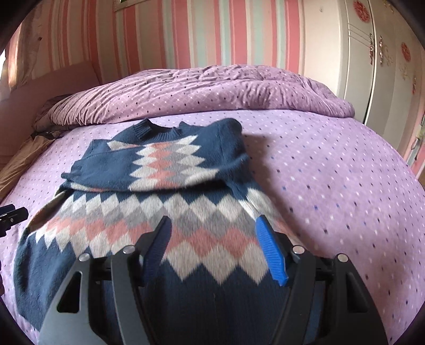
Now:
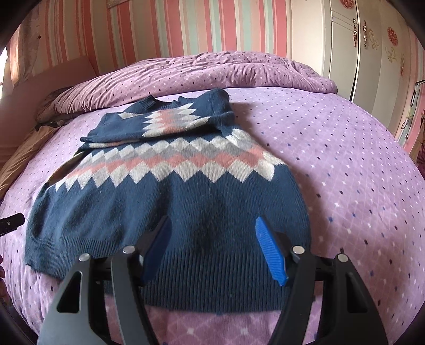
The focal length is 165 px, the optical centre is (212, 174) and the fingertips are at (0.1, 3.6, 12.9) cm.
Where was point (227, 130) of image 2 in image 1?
[240, 192]
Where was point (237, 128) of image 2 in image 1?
[253, 189]
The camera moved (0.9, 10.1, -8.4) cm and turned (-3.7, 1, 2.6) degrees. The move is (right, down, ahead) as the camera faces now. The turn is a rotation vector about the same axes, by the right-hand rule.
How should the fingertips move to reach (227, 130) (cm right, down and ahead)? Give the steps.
Same point in image 1: (240, 192)
Lens distortion: small
Without the rotation = (240, 192) rotated by (3.7, -1, -2.6) degrees = (237, 180)
Shift in y = 180 - 130 = 50 px
Pixels from centre = 180 - 174 = 6 px
Depth = (focal length · move down - pixels from centre · move ahead) / shift = (165 · 10.1 - 6 · (-8.4)) / 50 = (1666.5 - (-50.4)) / 50 = 1716.9 / 50 = 34.3 cm
Right of the camera ≈ 3.1 cm
Down from the camera ≈ -9.4 cm
Offset = (right, down, depth) - fingertips = (3.1, -9.4, 34.3) - (0.1, 3.6, 12.9) = (3.0, -13.0, 21.4) cm
Between the fingers? no
